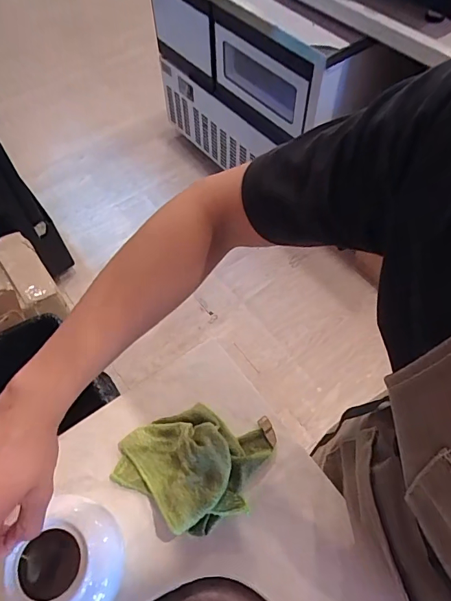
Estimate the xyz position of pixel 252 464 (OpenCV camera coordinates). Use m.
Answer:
(0.032, 0.197, 0.511)

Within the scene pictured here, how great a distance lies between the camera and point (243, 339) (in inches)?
63.16

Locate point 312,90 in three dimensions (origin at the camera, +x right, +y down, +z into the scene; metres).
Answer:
(0.257, -0.622, 1.263)

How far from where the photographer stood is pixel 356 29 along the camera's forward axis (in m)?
1.160

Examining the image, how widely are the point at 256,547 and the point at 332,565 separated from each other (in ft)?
0.273

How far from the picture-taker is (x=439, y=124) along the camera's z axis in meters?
0.243

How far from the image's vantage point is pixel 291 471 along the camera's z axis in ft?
1.714

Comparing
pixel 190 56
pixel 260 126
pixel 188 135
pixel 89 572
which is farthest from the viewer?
pixel 188 135

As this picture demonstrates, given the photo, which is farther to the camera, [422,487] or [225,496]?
[225,496]

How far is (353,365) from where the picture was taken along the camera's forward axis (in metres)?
1.527

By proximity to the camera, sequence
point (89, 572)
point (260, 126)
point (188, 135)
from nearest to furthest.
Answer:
point (89, 572), point (260, 126), point (188, 135)

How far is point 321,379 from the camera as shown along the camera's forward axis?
1522 millimetres

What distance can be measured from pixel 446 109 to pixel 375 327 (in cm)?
141.7

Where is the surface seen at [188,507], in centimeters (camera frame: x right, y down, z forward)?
(-4.1, 23.3, 47.9)

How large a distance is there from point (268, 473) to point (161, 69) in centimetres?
204.1

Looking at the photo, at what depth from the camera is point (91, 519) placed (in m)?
0.463

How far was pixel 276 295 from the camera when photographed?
1.692 meters

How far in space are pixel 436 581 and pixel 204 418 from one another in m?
0.286

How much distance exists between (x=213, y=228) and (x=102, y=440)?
0.334 m

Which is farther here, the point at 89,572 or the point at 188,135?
the point at 188,135

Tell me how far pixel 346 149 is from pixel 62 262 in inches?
65.01

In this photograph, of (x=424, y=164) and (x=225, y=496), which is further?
(x=225, y=496)

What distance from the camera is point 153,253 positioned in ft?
1.264
